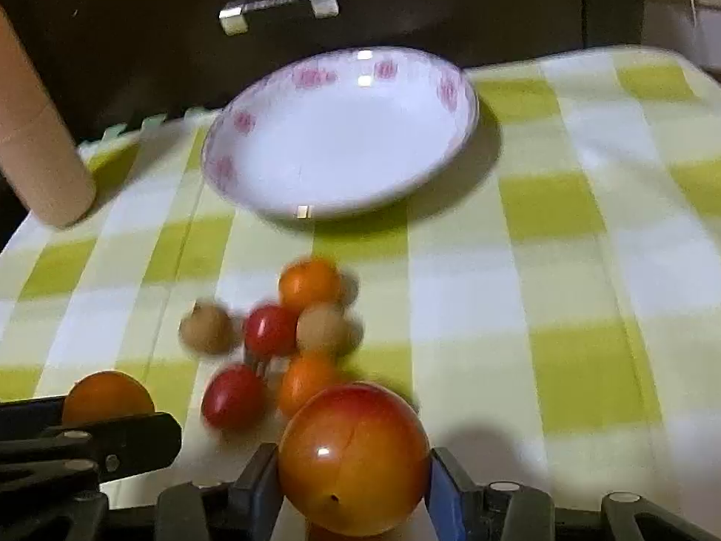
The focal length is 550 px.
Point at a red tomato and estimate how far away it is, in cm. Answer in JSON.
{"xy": [237, 397], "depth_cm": 25.1}
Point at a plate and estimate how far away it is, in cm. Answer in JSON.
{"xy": [340, 132], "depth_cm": 37.9}
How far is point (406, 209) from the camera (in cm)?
32.9
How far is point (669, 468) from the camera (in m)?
0.203
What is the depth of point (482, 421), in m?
0.239
